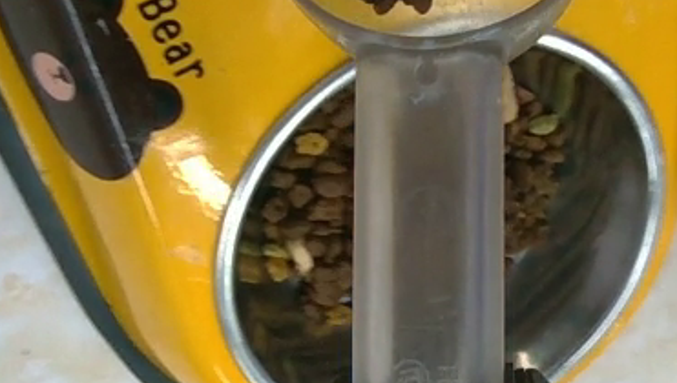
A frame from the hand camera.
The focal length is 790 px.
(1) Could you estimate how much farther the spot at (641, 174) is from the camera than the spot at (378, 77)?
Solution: 10.6 centimeters farther.
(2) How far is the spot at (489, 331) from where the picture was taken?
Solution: That's 11.9 centimeters.
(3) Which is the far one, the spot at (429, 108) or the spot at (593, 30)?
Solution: The farther one is the spot at (593, 30).
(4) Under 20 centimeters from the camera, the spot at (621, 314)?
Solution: No
